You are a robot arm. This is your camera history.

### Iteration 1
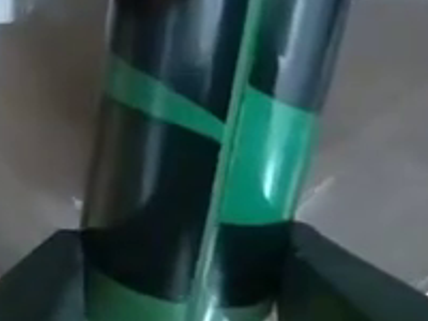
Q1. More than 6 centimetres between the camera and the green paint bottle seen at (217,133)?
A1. yes

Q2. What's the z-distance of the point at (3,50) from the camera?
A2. 12.0 centimetres from the camera.

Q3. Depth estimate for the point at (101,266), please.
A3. Roughly 10.1 centimetres.


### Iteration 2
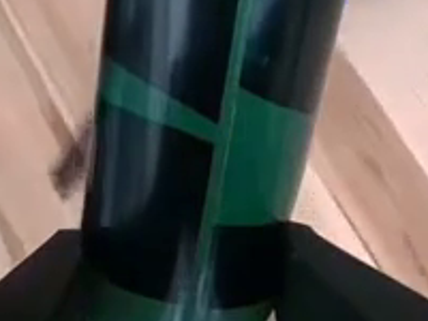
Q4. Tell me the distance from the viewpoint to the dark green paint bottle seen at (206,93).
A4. Roughly 9.2 centimetres from the viewpoint.

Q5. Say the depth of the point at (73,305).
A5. Somewhere near 8.4 centimetres.

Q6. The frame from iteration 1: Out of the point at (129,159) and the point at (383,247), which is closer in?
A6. That's the point at (129,159).

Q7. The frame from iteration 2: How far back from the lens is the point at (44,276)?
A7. Estimated at 8.2 centimetres.

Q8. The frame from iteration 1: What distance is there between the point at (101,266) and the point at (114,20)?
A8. Around 3.6 centimetres, point to point.

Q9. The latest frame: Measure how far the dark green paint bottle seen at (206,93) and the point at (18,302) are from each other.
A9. It comes to 3.6 centimetres.

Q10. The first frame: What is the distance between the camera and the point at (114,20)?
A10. Depth: 9.5 centimetres.

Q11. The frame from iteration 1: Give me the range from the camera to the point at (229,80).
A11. 8.9 centimetres or so.

